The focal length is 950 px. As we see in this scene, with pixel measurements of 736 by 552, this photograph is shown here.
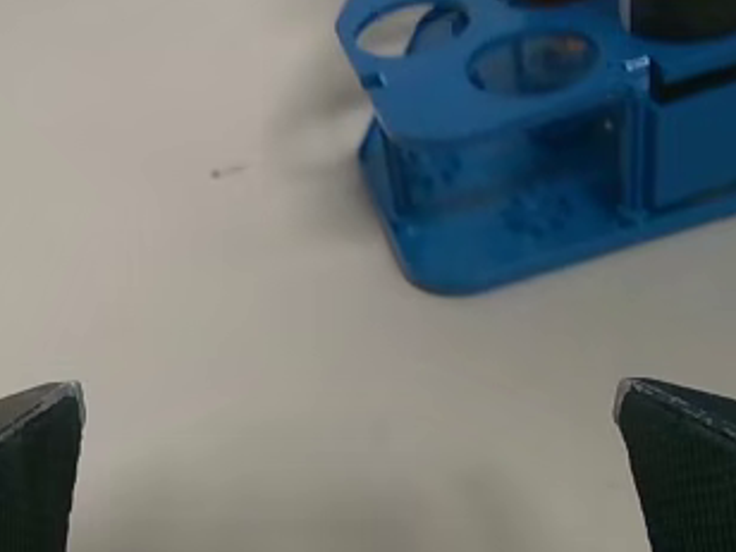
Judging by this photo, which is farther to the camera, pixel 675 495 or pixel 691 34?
pixel 691 34

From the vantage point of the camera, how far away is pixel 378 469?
7.29 inches

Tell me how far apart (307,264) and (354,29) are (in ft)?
0.19

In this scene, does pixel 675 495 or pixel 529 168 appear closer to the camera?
pixel 675 495

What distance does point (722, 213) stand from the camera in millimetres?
228

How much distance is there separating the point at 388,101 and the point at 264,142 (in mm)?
78

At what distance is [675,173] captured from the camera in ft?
0.71

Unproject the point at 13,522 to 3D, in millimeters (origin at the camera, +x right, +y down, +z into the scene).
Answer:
(-30, 21, 76)

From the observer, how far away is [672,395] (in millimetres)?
97

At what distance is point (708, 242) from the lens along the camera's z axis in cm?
22.5

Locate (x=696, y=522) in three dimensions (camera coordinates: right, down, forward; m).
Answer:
(0.030, 0.023, 0.089)

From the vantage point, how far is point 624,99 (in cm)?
20.3

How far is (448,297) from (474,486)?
2.25 inches

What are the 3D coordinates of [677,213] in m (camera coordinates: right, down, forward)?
(0.069, -0.014, 0.225)

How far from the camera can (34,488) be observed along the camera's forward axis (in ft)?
0.27

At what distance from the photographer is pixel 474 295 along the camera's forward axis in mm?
224

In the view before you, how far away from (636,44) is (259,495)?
0.12m

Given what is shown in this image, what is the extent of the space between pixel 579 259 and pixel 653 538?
129 mm

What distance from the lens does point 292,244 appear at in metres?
0.25

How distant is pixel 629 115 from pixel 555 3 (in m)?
0.04
